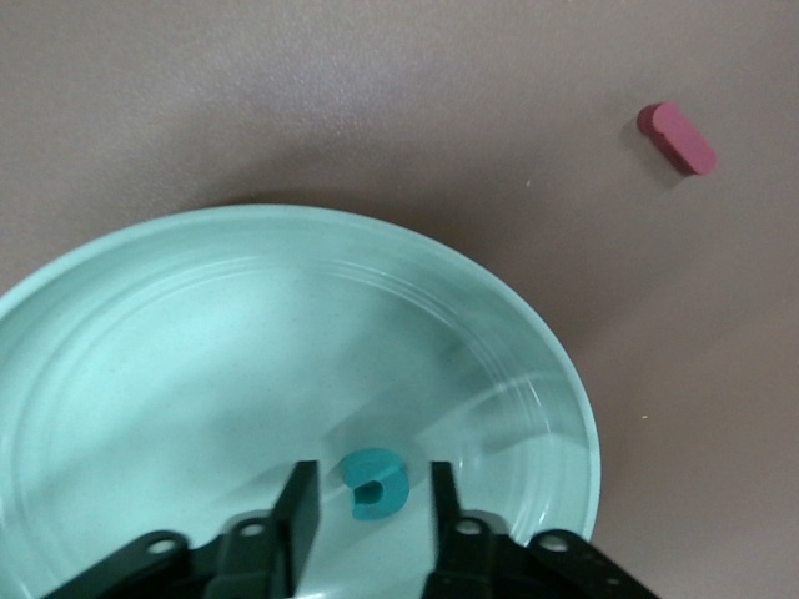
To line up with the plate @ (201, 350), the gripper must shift left.
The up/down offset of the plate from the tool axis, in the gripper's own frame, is 51 millimetres up.
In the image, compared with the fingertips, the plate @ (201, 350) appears higher.
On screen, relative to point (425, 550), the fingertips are higher.
